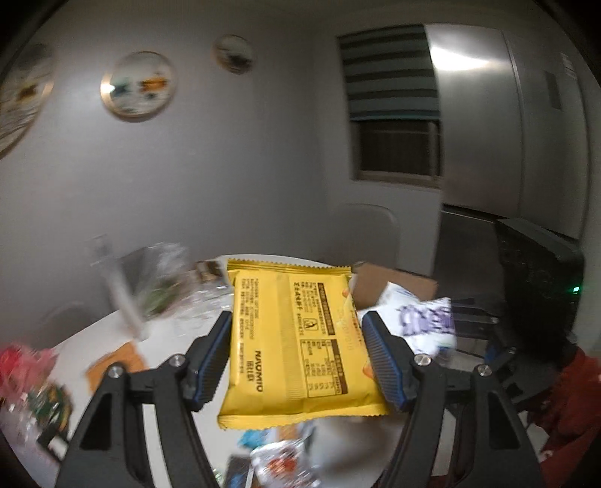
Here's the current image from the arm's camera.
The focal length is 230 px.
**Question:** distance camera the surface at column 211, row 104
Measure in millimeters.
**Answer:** I'd say 1071 mm.

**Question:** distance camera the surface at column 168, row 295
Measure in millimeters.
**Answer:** I'd say 553 mm.

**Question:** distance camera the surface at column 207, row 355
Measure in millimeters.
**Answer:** I'd say 85 mm.

